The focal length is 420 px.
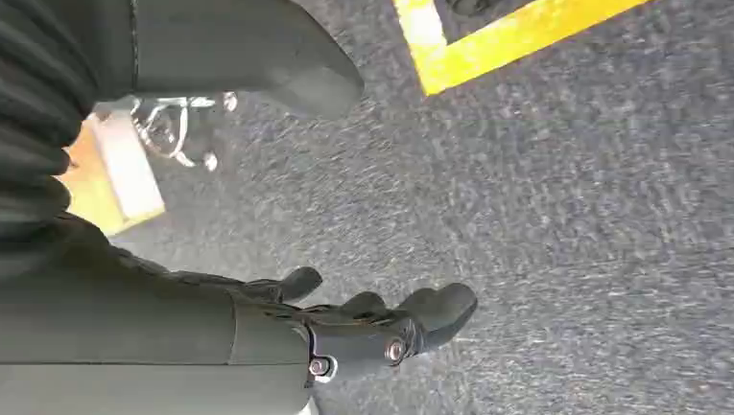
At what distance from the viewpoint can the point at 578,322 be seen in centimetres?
55.4

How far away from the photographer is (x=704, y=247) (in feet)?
1.467

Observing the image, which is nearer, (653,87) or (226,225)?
(653,87)

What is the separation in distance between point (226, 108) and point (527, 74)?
0.651 m

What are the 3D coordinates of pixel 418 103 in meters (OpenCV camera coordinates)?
(0.077, -0.153, 0.619)

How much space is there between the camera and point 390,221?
28.07 inches

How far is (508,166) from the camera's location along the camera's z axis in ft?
1.834

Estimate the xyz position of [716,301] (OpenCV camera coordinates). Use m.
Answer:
(0.382, 0.103, 0.453)

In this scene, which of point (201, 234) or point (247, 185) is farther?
point (201, 234)

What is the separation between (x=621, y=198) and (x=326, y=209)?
492 mm

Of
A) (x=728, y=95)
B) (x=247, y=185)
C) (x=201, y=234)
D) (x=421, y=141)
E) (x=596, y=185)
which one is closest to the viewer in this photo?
(x=728, y=95)

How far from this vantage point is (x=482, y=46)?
541 millimetres

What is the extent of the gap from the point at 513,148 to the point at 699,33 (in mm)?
213

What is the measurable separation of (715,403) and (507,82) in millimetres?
450

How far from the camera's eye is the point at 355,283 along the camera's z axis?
80.8 centimetres

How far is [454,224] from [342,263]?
271 millimetres

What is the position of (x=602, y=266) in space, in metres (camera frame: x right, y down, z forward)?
(0.292, 0.074, 0.516)

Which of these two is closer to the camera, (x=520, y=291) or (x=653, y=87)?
(x=653, y=87)

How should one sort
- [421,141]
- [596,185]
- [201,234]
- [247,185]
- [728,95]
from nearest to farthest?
[728,95] < [596,185] < [421,141] < [247,185] < [201,234]

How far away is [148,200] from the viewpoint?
51.44 inches

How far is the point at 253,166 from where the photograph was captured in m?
0.913

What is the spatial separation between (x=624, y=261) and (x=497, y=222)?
0.160 m

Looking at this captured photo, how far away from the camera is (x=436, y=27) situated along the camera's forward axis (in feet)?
1.876
